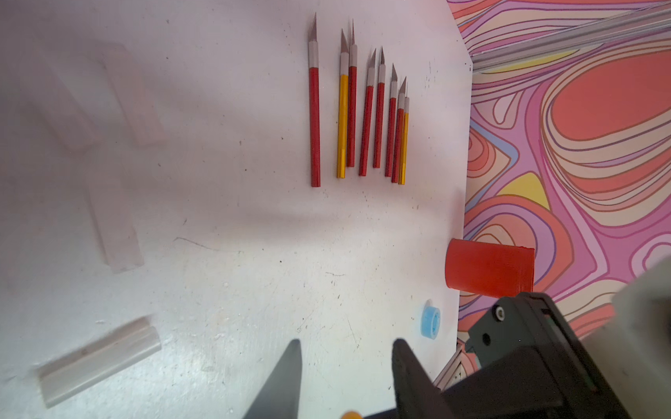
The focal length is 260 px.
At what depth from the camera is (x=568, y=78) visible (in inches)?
23.38

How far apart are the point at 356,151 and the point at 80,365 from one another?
0.804 ft

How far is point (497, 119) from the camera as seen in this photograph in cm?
68.0

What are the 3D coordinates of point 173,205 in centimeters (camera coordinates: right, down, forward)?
(-8.9, -0.2, 15.0)

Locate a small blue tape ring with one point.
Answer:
[430, 320]

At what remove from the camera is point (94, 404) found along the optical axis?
128 millimetres

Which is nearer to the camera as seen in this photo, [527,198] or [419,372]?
[419,372]

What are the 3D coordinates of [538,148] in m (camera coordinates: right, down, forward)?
(0.497, -0.139, 0.620)

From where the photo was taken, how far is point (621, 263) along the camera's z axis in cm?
51.3

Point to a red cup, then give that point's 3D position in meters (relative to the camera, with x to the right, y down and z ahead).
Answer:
[488, 267], at (0.299, 0.106, 0.499)

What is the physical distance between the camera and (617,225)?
0.521 metres

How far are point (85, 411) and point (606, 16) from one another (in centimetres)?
93.7

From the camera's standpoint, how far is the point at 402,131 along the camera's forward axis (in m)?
0.358

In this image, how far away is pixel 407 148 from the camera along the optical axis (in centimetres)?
38.3

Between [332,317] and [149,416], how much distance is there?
15.1cm

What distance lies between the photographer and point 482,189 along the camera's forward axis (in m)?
0.688

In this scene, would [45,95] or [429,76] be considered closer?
[45,95]

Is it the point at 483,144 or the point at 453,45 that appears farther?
the point at 483,144

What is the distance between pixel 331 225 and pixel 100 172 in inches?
6.68
